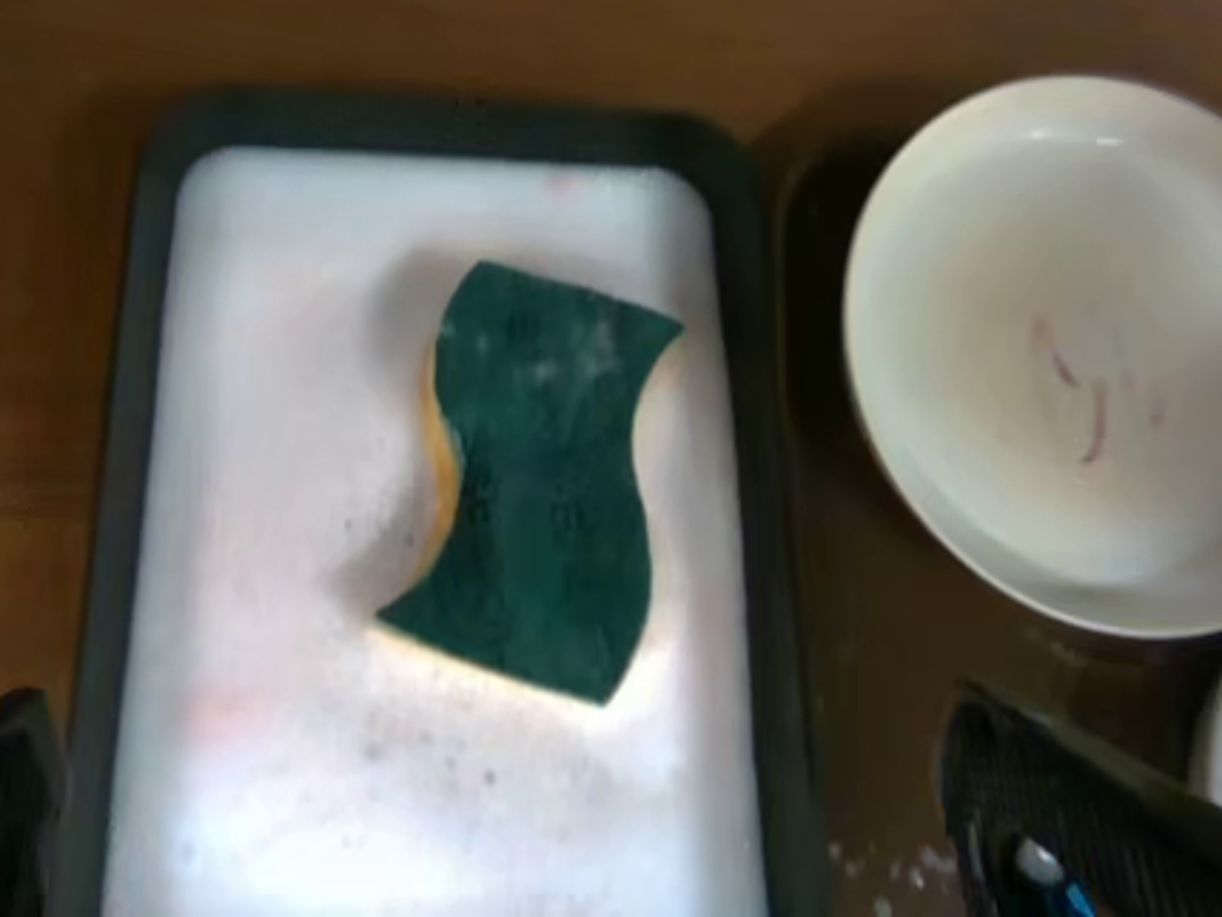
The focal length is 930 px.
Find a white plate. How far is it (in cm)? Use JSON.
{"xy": [1115, 363], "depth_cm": 31.6}
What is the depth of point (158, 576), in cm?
26.1
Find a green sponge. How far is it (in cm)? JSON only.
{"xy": [525, 602], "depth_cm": 24.8}
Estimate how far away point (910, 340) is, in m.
0.304
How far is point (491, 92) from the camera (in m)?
0.333
